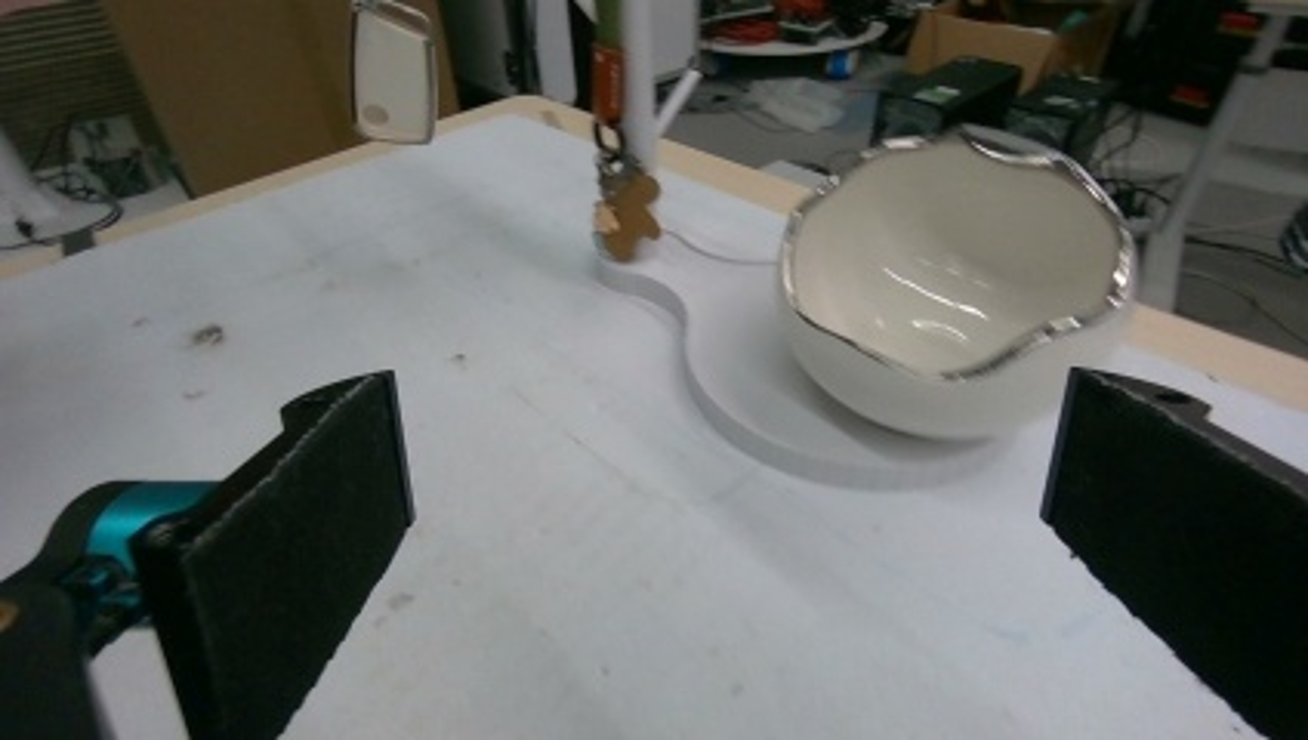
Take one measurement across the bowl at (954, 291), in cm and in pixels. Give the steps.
Physical span: about 12.5 cm
Opposite edges: (834, 397), (1069, 162)
Span in pixels = sqrt((1069 - 834)^2 + (397 - 162)^2) = 332 px
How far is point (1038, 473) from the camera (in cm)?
28.5
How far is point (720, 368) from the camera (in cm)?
32.4
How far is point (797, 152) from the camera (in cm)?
214.9
